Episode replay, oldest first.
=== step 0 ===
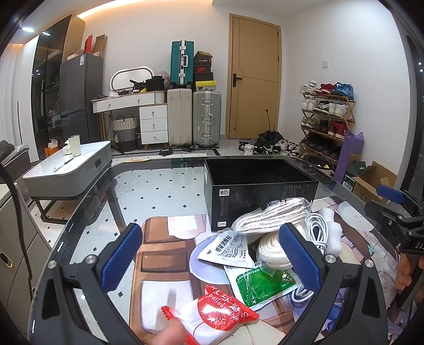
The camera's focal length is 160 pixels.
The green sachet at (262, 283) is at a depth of 139 millimeters.
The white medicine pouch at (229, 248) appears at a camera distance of 191 millimeters.
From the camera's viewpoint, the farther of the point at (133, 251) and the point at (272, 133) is the point at (272, 133).
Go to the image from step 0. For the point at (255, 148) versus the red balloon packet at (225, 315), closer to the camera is the red balloon packet at (225, 315).
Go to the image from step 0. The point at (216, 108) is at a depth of 1822 millimeters.
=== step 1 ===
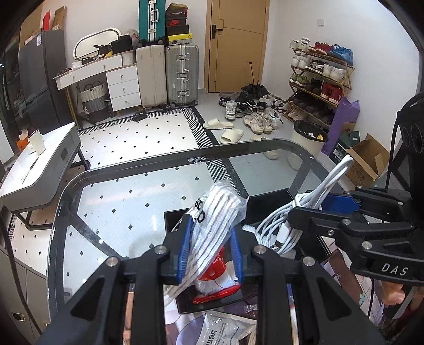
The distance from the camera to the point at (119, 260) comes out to 65 millimeters.
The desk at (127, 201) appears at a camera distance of 782 millimeters.
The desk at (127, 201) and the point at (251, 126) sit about 1129 millimeters from each other.
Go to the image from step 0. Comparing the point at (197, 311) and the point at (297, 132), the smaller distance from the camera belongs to the point at (197, 311).
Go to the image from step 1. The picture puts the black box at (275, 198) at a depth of 222 millimeters.
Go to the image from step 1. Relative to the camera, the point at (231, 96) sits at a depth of 2043 millimeters.
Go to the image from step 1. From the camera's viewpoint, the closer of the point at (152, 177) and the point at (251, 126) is the point at (152, 177).
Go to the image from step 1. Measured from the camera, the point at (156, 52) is 1195 millimeters away.
